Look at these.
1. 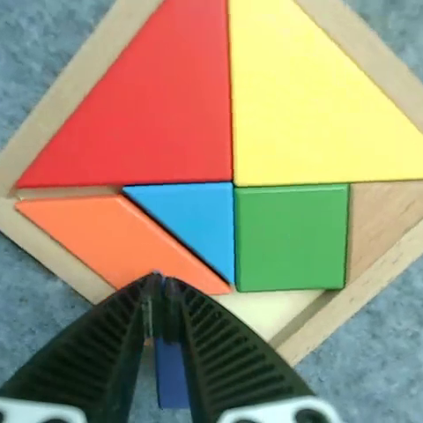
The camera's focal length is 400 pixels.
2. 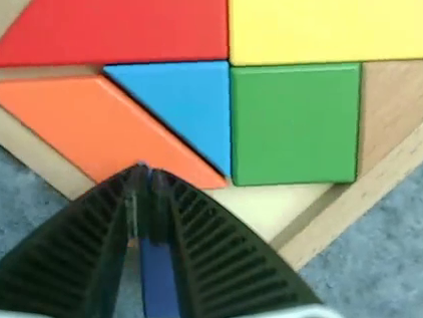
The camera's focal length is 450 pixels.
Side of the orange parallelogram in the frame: left.
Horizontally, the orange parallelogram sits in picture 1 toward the left.
